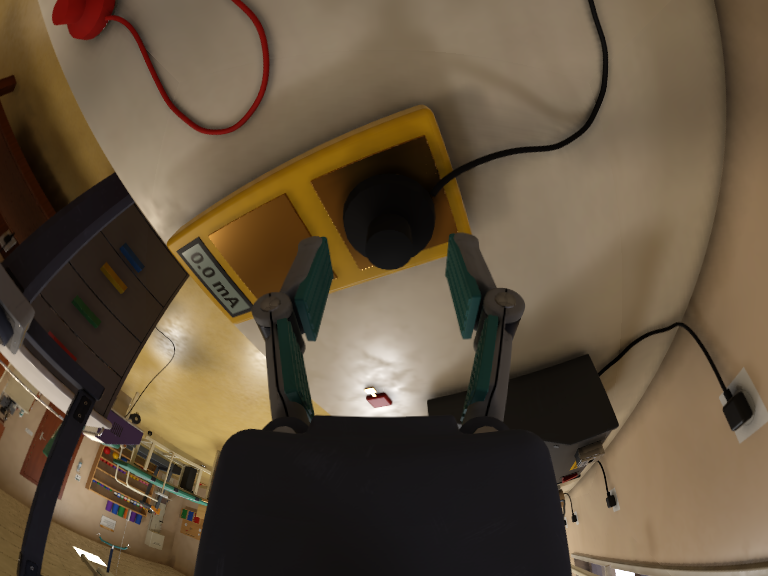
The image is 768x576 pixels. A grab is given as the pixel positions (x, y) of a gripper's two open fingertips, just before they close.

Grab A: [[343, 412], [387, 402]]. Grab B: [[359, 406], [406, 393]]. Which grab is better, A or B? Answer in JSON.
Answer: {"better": "B", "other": "slips"}

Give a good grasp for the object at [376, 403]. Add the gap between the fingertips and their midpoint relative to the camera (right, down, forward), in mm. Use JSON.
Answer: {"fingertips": [[361, 400], [396, 392]], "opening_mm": 51, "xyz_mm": [-7, 142, 379]}

